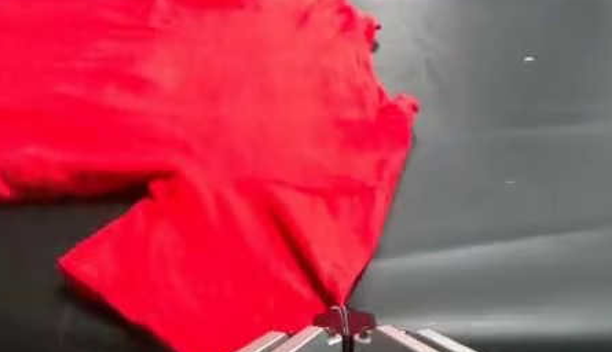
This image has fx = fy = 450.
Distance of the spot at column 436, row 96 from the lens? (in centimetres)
45.9 centimetres
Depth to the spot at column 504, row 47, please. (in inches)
21.6 inches
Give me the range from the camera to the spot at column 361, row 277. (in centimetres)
28.2 centimetres
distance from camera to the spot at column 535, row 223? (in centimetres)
31.6 centimetres
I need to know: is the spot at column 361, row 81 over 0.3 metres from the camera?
yes
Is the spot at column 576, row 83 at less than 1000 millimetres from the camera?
yes
